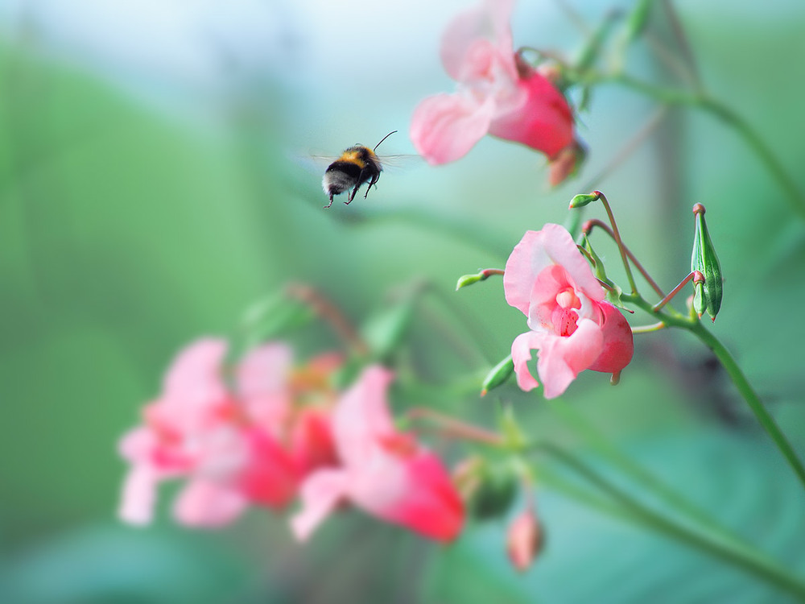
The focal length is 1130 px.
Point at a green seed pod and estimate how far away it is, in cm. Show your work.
Pixel: (706, 267)
Edges: (699, 204), (713, 320)
Size in the image = sqrt((713 - 699)**2 + (320 - 204)**2) = 117 px
True size ~ 2.4 cm
Depth = focal length * true size / size in the image = 1130 * 2.4 / 117 = 23.2 cm
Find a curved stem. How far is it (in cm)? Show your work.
Pixel: (617, 240)
Edges: (600, 191), (636, 292)
Size in the image = sqrt((636 - 600)**2 + (292 - 191)**2) = 107 px
True size ~ 2.2 cm
Depth = focal length * true size / size in the image = 1130 * 2.2 / 107 = 23.2 cm
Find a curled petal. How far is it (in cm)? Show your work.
Pixel: (542, 258)
Edges: (504, 271), (586, 261)
Size in the image = sqrt((586 - 504)**2 + (271 - 261)**2) = 83 px
True size ~ 1.7 cm
Depth = focal length * true size / size in the image = 1130 * 1.7 / 83 = 23.1 cm
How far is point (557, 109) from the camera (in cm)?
27.8
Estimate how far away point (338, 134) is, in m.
0.317
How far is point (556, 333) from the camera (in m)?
0.235
